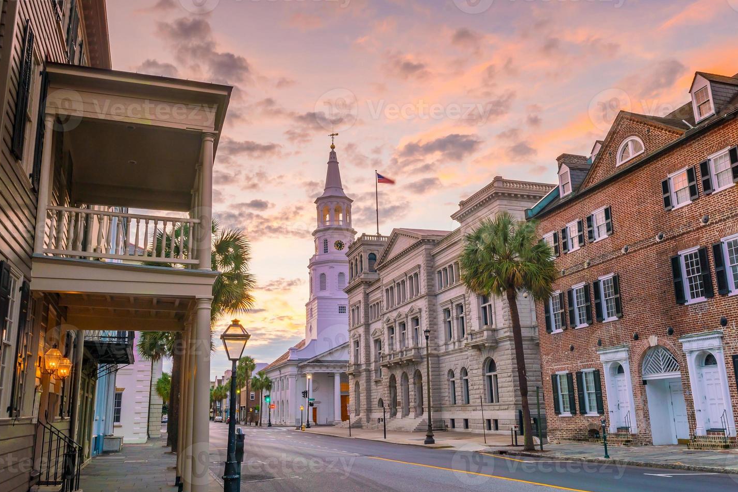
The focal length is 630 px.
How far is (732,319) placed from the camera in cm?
2151

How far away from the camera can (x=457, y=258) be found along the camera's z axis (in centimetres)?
4779

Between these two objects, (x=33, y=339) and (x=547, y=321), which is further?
(x=547, y=321)

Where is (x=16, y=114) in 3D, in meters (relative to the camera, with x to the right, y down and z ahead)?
(-5.29, -1.98, 9.41)

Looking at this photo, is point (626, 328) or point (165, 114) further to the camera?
point (626, 328)

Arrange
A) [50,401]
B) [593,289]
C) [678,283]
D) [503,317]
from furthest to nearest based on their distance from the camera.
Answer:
[503,317] > [593,289] > [678,283] > [50,401]

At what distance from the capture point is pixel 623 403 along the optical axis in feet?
87.9

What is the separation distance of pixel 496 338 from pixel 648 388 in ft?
54.9

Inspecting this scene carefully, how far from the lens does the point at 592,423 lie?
28.5 meters

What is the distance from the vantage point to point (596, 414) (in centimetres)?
2831

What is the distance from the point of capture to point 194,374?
11949 millimetres

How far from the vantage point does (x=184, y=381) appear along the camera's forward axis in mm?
15895

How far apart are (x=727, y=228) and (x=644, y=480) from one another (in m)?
11.0

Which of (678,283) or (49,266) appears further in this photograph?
(678,283)

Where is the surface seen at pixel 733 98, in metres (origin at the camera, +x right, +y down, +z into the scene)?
(13.82, -5.60, 23.75)

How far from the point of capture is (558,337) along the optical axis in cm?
3142

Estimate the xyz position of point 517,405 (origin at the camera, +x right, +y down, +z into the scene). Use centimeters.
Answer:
(943, 1017, 3990)

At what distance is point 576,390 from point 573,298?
4.36m

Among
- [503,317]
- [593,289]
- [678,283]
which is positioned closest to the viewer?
[678,283]

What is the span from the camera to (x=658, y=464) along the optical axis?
18.6 m

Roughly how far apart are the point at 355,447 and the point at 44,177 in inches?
1020

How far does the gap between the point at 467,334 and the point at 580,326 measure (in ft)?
56.4

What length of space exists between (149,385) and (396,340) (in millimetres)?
24172
